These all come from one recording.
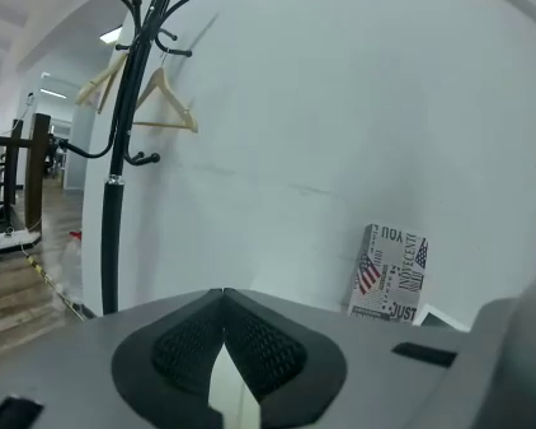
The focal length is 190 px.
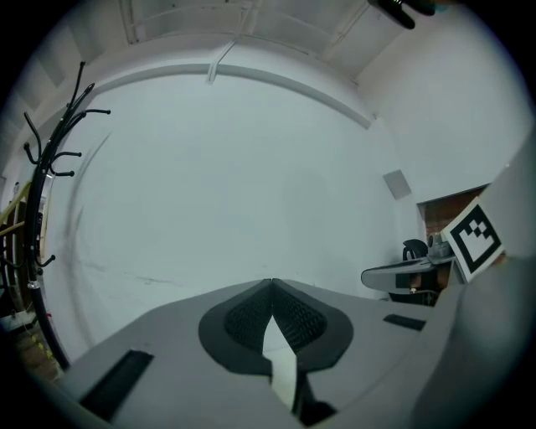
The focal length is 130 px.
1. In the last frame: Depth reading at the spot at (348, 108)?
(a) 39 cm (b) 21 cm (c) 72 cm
c
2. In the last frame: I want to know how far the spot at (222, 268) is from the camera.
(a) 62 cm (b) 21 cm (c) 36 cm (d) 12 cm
c
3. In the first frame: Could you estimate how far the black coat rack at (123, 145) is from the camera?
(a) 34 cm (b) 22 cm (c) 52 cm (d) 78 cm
a
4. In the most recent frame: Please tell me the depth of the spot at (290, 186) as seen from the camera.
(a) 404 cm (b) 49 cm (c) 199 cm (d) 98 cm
b
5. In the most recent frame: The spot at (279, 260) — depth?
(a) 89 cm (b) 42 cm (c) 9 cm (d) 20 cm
b
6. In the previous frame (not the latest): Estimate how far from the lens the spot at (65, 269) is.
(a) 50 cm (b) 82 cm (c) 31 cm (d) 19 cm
b
